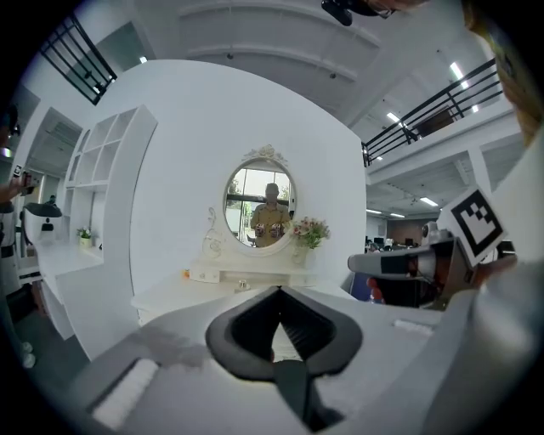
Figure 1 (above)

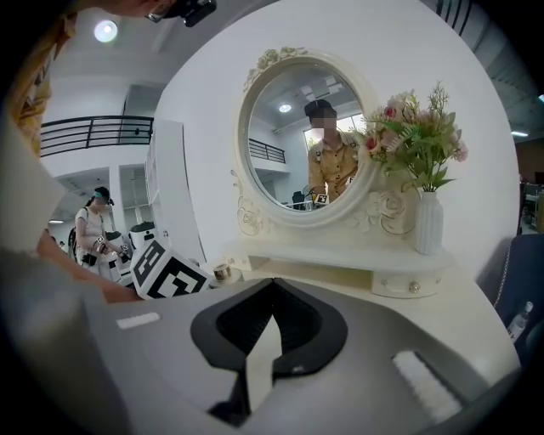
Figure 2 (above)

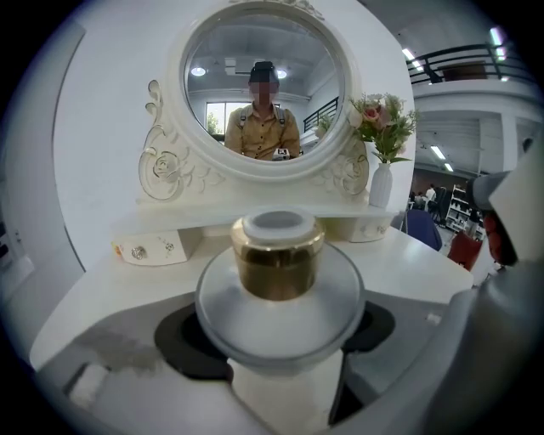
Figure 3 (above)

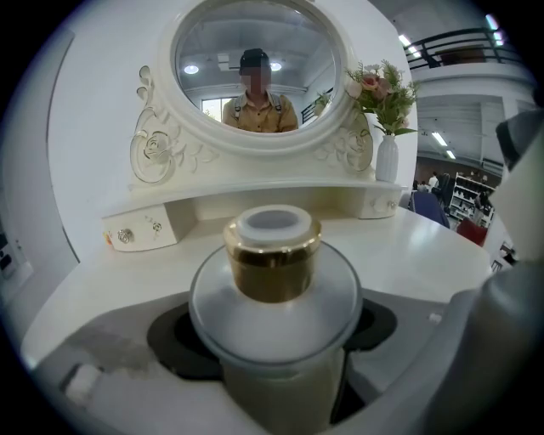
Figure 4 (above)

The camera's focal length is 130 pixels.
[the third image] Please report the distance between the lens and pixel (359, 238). 11.6 inches.
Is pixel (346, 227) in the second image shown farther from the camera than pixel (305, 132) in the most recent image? Yes.
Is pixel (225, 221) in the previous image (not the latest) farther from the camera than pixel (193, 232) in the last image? No.
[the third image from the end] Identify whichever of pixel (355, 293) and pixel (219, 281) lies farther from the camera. Pixel (355, 293).
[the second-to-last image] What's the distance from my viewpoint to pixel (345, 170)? 13.1 inches.
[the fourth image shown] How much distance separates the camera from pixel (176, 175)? 9.6 inches.
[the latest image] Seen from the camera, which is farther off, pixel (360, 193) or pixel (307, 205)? Pixel (307, 205).
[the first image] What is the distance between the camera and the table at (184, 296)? 17.1 inches.
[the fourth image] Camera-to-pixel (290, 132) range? 10.2 inches.
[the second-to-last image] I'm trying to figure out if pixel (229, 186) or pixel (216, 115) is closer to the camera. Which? Pixel (229, 186).
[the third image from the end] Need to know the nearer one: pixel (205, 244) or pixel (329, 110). Pixel (329, 110).
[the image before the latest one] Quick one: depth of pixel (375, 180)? 12.0 inches.
